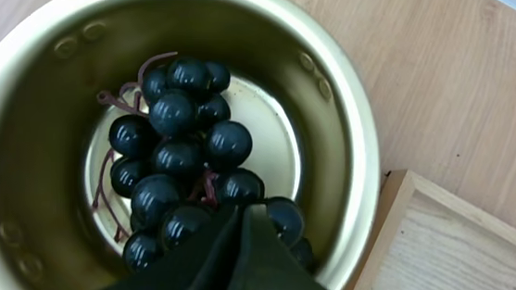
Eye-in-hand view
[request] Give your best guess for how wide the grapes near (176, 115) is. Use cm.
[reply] 2.0 cm.
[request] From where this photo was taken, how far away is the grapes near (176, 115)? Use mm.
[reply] 153 mm.
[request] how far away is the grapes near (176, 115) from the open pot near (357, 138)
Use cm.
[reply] 7.7 cm.
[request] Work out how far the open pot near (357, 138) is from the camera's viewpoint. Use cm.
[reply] 14.9 cm.
